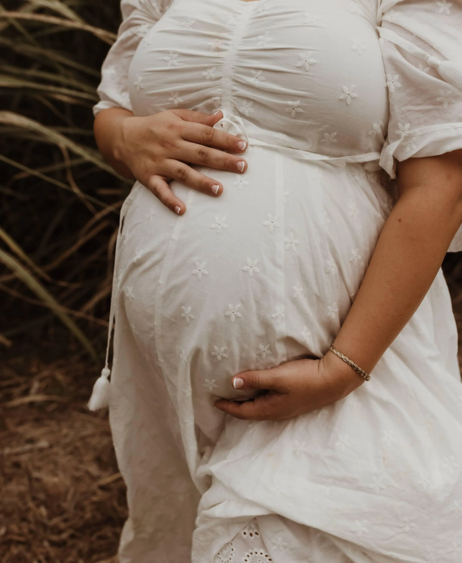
**What would you say the width of the white tassel is?**
2.1 cm.

**What depth does the camera see the white tassel at?**
98.0 cm.

**How long is the white tassel?**
5.6 cm.

**What depth does the camera see the gold braided bracelet at?**
81.4 cm.

